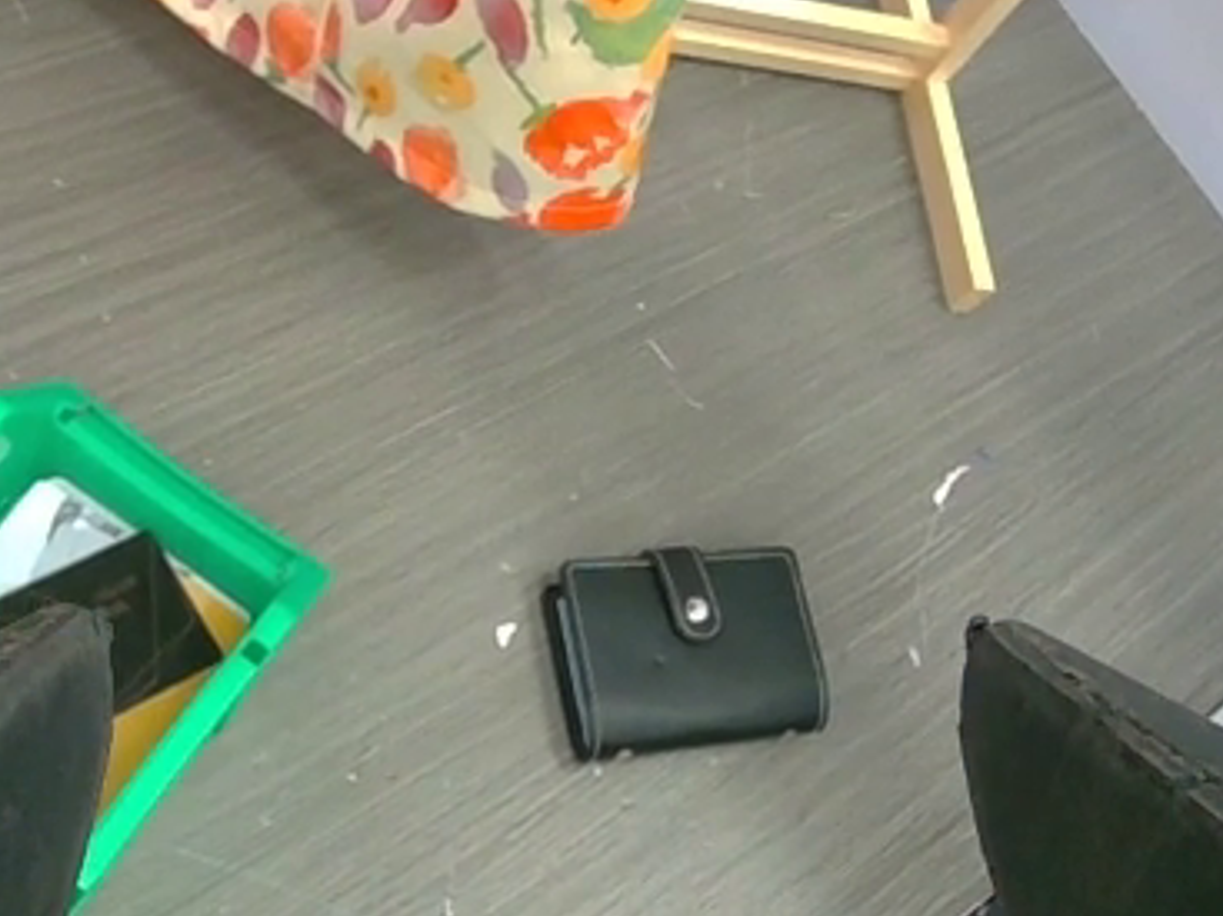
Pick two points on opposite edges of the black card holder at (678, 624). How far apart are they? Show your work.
Real size ≈ 7.9 cm
Edges: (672, 547), (698, 745)
Size in pixels = √((698 - 672)² + (745 - 547)²) = 200 px
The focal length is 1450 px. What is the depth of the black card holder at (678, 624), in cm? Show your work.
Distance = focal length × real size / size in pixels = 1450 × 7.9 / 200 = 57.3 cm
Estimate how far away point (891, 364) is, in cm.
68.5
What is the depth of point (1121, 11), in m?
0.831
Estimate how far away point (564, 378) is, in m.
0.619
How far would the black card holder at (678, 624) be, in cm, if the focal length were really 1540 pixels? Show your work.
Distance = focal length × real size / size in pixels = 1540 × 7.9 / 200 = 60.8 cm
